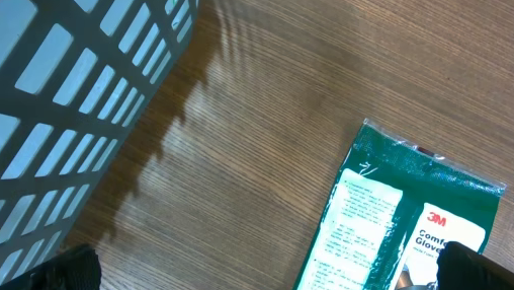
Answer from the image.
1. Is the closest approach of the TCP's axis to the grey lattice basket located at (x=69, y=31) within 4 cm? Write 1 for yes and 0 for no.
0
2. What is the distance that the fingertips are from the packet?
It measures 20.8 cm.
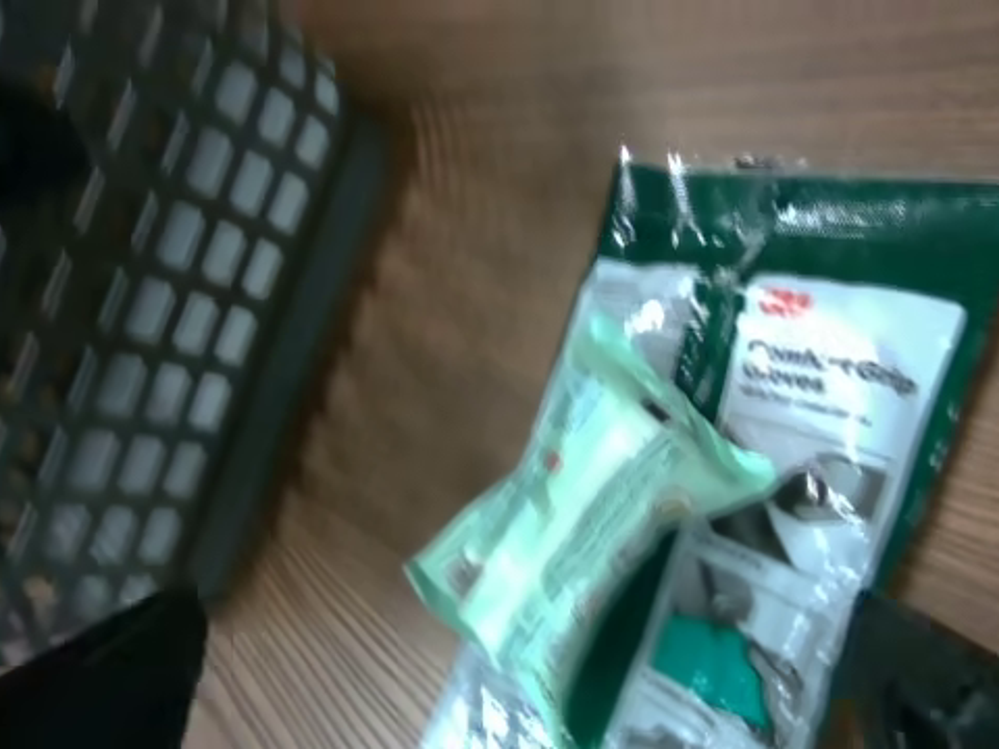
3. Is the closest approach of the TCP's axis to the packet located at (x=629, y=467) within 3 cm? Write 1 for yes and 0 for no.
0
4. What is the distance that the fingertips are from the grey lattice basket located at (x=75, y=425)?
It measures 27.4 cm.
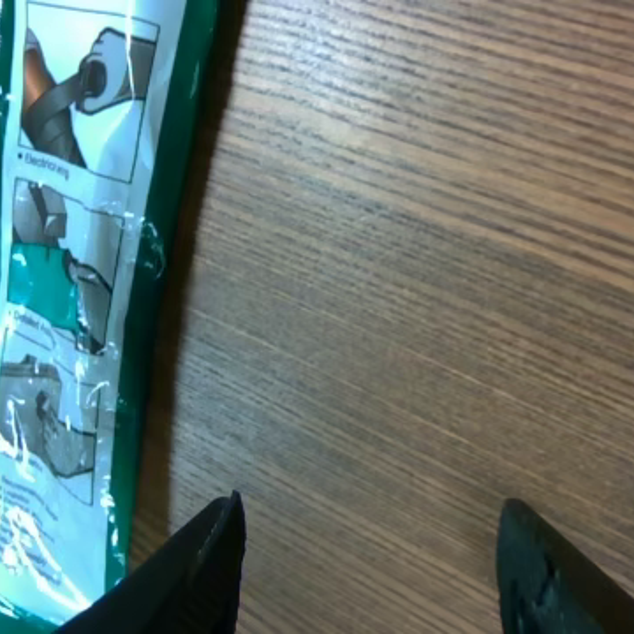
5. What is the distance that the fingertips are from the packet?
It measures 14.4 cm.
